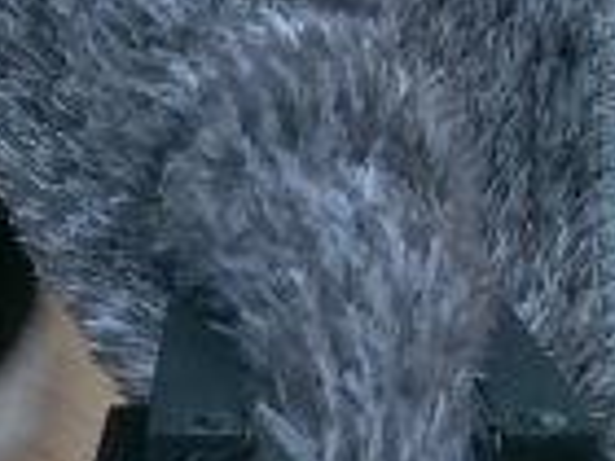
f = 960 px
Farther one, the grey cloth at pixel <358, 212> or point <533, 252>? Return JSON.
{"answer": "point <533, 252>"}
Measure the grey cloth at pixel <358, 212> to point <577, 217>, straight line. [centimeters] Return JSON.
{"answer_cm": 4.7}
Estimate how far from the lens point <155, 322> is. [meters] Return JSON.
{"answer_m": 0.106}
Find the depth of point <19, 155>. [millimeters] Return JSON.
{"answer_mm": 122}
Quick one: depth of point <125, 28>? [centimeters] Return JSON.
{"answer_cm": 11.2}
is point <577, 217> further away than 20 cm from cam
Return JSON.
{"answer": false}
